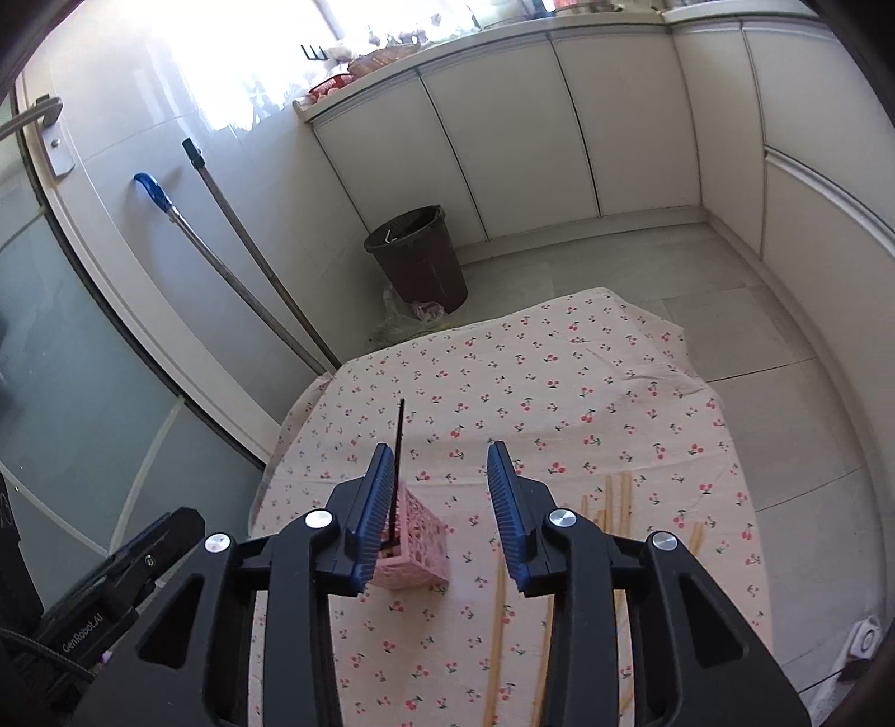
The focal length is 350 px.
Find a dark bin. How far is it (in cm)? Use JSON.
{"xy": [414, 251], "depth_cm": 90.8}
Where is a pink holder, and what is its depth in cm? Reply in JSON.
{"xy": [418, 561], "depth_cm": 24.2}
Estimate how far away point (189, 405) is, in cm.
40.3
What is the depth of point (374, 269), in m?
1.174
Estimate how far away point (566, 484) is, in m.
0.313
